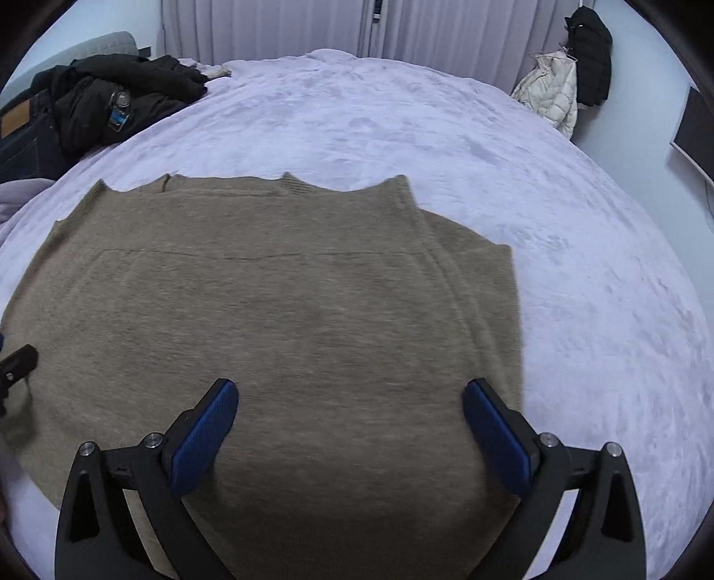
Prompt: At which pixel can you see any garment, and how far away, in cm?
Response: x=286, y=304, 13.8 centimetres

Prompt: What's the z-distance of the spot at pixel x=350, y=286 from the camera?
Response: 14.7 centimetres.

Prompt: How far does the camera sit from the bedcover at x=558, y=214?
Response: 22.8 centimetres.

